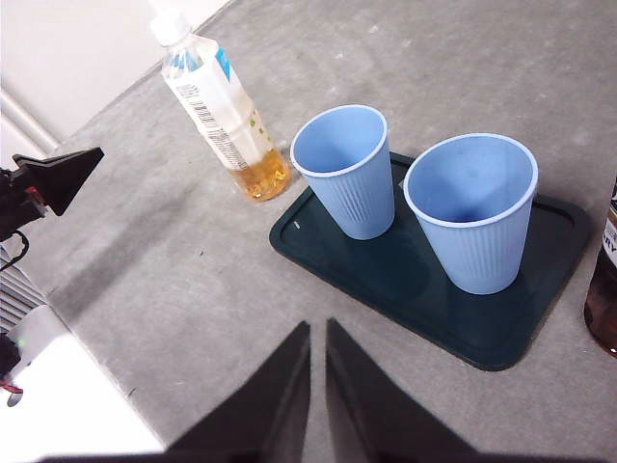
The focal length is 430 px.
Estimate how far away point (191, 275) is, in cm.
48.3
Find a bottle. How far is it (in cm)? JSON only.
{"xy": [198, 72], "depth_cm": 38.2}
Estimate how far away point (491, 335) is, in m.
0.33
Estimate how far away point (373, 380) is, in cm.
8.7
